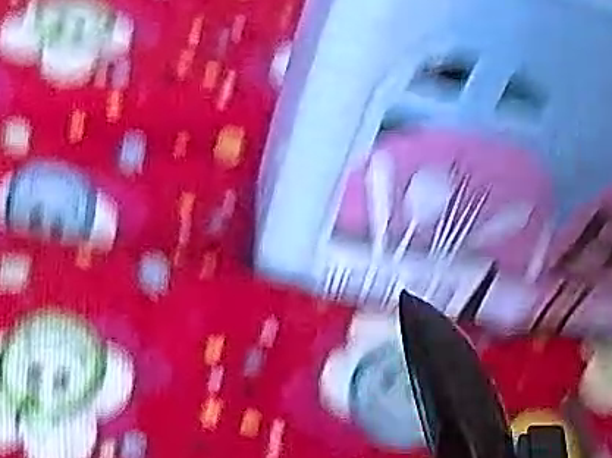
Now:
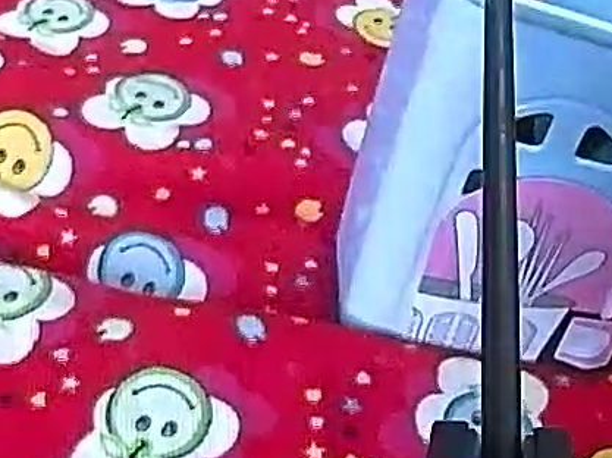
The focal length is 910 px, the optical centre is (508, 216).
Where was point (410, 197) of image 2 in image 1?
[323, 138]
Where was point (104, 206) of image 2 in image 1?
[15, 141]
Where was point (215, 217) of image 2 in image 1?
[129, 155]
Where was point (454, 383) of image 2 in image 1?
[364, 341]
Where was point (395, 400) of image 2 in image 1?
[302, 355]
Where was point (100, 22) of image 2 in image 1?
out of view
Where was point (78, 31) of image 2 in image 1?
out of view
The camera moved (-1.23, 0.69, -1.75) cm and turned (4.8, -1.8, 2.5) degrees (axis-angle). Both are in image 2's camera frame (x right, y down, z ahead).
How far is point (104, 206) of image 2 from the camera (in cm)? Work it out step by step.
In image 1: (15, 141)
Lens distortion: too large to triangulate
Depth ≈ 25.8 cm
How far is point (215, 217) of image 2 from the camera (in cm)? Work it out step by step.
In image 1: (129, 155)
Lens distortion: too large to triangulate
Depth ≈ 27.5 cm
